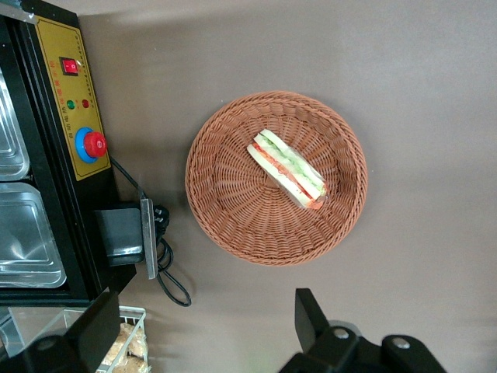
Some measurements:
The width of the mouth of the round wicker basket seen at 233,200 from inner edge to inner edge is 27.5 cm.
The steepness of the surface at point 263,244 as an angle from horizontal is 52 deg.
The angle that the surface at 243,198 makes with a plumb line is 86 deg.
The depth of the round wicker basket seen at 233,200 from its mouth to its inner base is 4.6 cm.
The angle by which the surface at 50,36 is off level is 86 deg.
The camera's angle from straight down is 18 deg.
